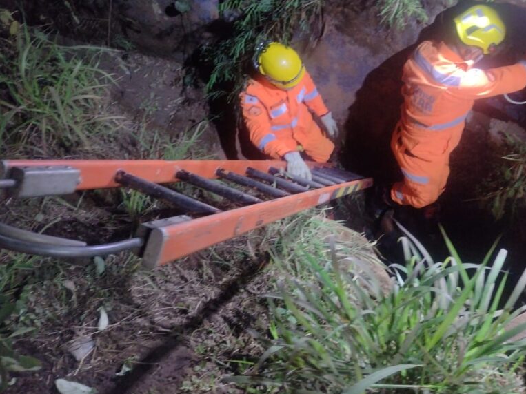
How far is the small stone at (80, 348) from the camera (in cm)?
166.2
